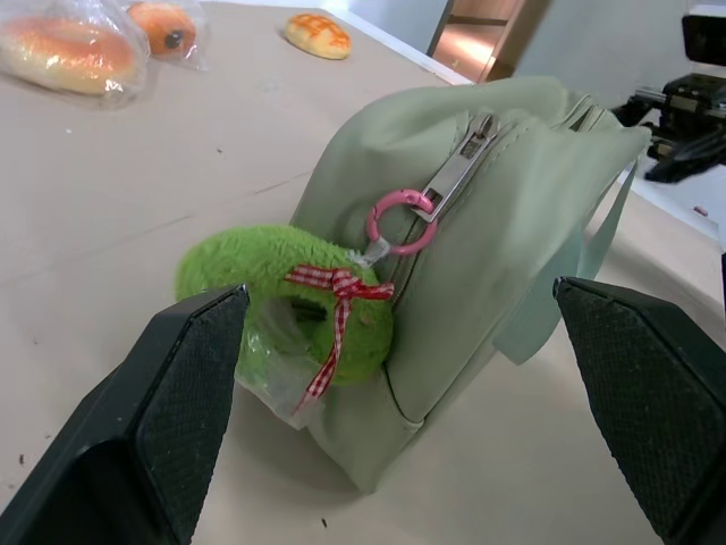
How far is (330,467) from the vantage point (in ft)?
0.663

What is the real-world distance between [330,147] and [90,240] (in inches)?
6.48

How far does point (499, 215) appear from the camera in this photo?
0.139m

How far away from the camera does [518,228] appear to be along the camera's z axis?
0.443ft

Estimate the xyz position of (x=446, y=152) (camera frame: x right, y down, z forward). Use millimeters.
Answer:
(29, -42, 157)

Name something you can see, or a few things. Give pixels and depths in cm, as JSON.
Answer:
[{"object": "green plush keychain", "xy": [297, 300], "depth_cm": 15.2}]

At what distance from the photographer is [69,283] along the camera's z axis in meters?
0.230

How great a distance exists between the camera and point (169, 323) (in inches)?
2.97

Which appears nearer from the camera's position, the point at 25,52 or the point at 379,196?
the point at 379,196

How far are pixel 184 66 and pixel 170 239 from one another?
27.3 centimetres

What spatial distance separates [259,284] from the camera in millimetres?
142

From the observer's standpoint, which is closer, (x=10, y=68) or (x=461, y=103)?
(x=461, y=103)

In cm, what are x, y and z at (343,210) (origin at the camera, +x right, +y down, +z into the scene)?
(-0.8, -2.4, 17.3)

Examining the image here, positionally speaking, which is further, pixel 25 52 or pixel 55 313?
pixel 25 52

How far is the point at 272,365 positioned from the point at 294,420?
0.070 feet

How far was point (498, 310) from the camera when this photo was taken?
0.133 meters

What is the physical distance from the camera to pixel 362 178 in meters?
0.168

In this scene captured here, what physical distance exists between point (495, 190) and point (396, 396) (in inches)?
3.14
